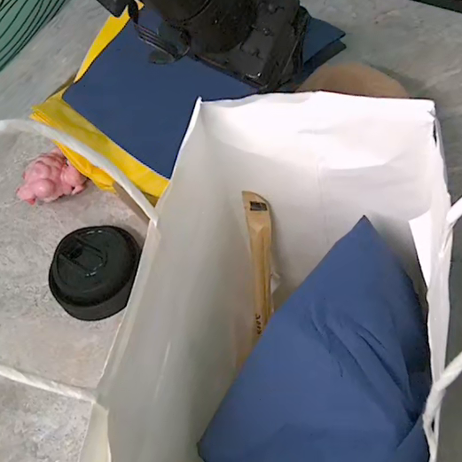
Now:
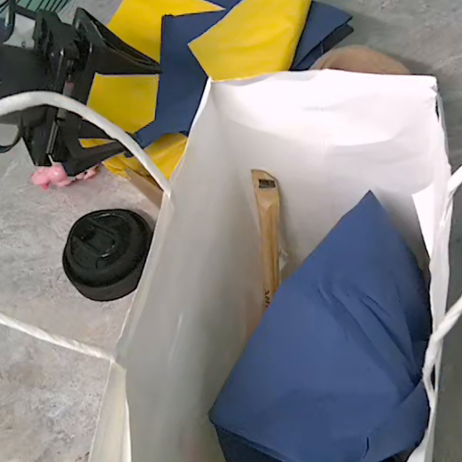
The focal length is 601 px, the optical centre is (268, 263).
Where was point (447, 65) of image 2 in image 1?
[441, 81]
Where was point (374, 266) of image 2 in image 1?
[369, 294]
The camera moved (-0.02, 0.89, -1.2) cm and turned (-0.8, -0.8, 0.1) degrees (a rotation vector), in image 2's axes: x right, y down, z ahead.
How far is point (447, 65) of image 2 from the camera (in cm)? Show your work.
Same point in image 1: (441, 81)
Lens distortion: small, but non-square pixels can throw off triangulation
Depth by eye: about 62.3 cm
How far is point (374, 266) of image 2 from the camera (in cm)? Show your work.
Same point in image 1: (369, 294)
Lens distortion: small
Without the rotation = (369, 294) rotated by (0.8, 0.8, -0.1) degrees = (378, 285)
Shift in y = 285 - 266 = 19 px
Pixels from centre = 285 - 263 = 22 px
Depth = (focal length * move down - pixels from centre * move ahead) / shift = (601 * 0.89 - 22 * (-1.2)) / 19 = (534.89 - (-26.4)) / 19 = 561.29 / 19 = 29.5 cm
